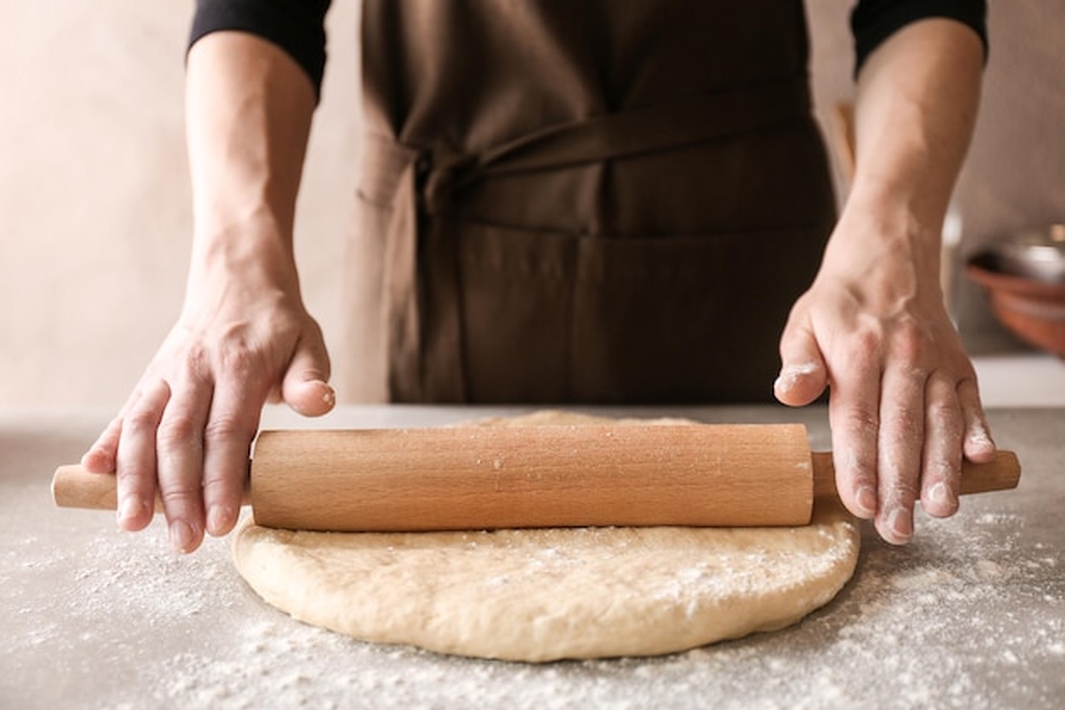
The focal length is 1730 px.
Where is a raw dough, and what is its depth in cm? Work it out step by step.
Position in the image: (550, 581)
Edge pixels: (254, 586), (846, 581)
Span in the image = √((846 - 254)² + (586 - 581)²) = 592 px
Physical span ≈ 24.6 cm
Distance = focal length · physical span / span in the image = 1730 · 24.6 / 592 = 71.9 cm
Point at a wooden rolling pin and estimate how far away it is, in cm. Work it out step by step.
Position in the image: (529, 479)
Edge pixels: (53, 486), (1019, 472)
Span in the image = √((1019 - 53)² + (486 - 472)²) = 966 px
Physical span ≈ 42.7 cm
Distance = focal length · physical span / span in the image = 1730 · 42.7 / 966 = 76.5 cm
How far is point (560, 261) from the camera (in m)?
1.027
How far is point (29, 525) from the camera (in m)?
0.837
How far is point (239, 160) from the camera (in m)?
0.880
